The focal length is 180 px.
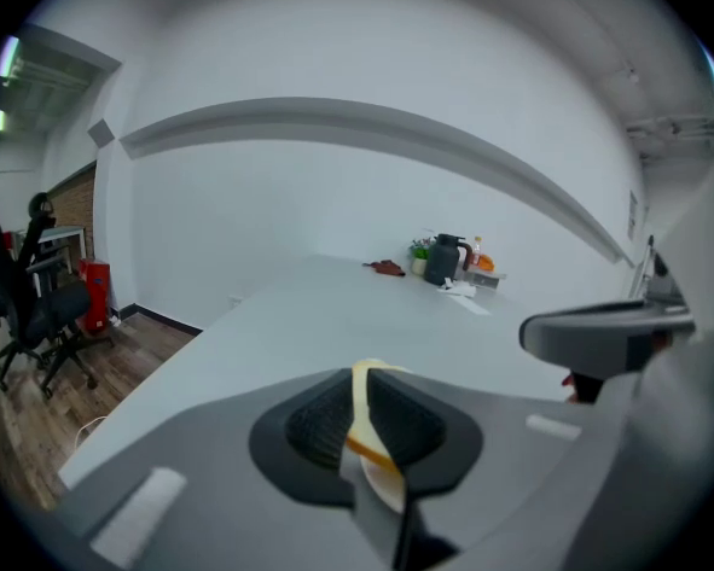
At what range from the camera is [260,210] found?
0.810 m

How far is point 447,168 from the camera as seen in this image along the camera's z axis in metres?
0.767

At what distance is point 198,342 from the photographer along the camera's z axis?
185mm

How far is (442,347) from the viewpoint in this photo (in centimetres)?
29.1

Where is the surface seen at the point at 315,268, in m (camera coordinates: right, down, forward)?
(-0.144, -0.059, 0.625)

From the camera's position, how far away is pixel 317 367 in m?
0.207

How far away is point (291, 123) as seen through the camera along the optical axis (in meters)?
0.674

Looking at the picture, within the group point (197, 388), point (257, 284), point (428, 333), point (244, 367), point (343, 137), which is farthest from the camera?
point (257, 284)

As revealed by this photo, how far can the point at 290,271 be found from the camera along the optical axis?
542 millimetres

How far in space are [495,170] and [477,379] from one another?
1116 mm

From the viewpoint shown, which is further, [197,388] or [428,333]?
[428,333]

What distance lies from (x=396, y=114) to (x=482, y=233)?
748 millimetres

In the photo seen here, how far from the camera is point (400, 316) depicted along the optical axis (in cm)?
37.8

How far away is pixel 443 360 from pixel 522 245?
3.843 feet

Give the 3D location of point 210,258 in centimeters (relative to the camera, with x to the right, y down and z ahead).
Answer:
(-84.5, -14.8, 87.7)

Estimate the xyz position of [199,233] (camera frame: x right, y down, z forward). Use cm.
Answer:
(-90.2, -29.2, 82.6)

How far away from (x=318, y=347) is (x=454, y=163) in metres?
1.035

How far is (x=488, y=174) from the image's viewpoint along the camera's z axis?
77.1cm

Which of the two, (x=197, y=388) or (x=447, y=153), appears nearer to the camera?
(x=197, y=388)

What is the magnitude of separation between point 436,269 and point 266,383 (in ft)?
2.235

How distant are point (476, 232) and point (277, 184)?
3.514ft

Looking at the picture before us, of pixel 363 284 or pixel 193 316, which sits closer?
pixel 363 284

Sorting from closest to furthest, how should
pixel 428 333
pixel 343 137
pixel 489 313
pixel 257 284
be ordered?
pixel 428 333 < pixel 489 313 < pixel 343 137 < pixel 257 284
